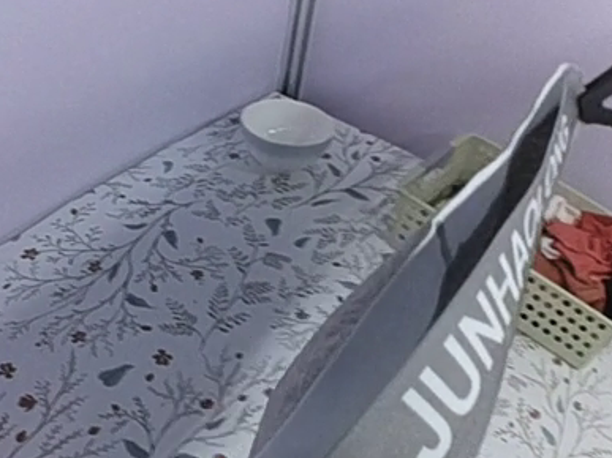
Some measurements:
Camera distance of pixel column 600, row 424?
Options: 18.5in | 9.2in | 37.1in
18.5in
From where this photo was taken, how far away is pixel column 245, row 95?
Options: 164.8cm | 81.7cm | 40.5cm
81.7cm
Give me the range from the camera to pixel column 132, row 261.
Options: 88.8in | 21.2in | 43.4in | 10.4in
21.2in
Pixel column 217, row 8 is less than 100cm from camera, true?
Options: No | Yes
Yes
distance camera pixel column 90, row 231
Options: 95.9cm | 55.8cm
55.8cm
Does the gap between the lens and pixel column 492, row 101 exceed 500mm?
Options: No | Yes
Yes
